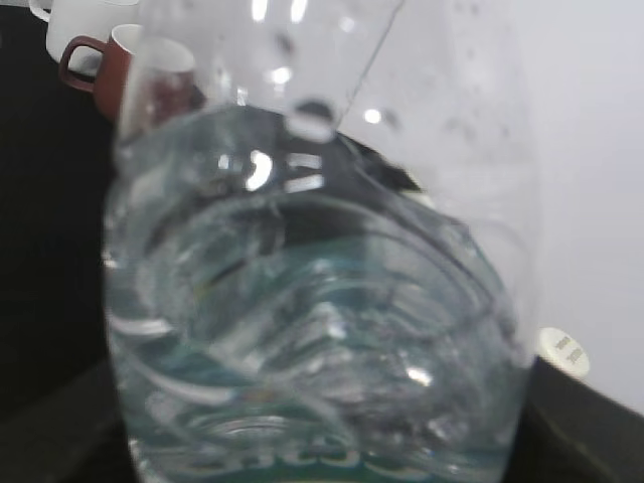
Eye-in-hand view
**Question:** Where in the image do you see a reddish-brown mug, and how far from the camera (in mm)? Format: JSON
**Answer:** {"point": [106, 60], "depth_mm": 432}

